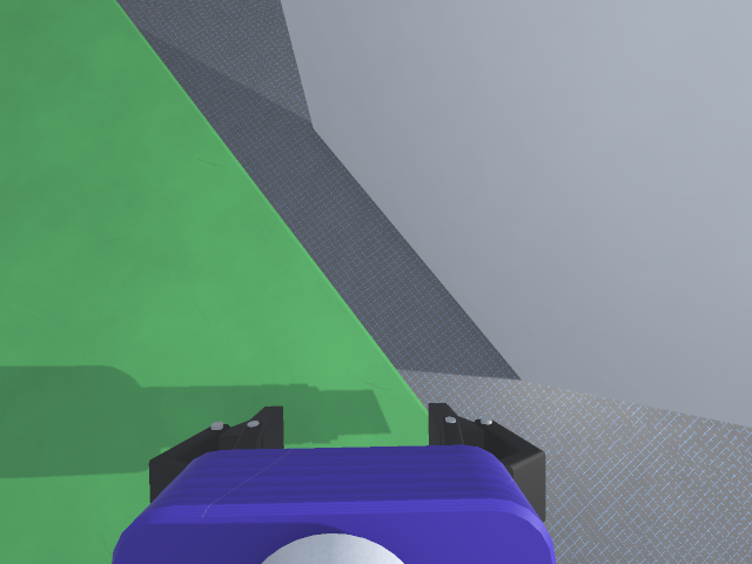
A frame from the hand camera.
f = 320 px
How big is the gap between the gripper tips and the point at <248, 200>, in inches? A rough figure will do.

Right now, the point at <248, 200> is 6in from the gripper tips.

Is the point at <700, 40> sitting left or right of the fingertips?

With the gripper as reference, the point at <700, 40> sits to the right.

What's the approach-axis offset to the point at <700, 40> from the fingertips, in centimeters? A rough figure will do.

Along where the gripper points, the separation between its tips and the point at <700, 40> is 9cm.

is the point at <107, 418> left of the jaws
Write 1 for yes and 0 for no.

1

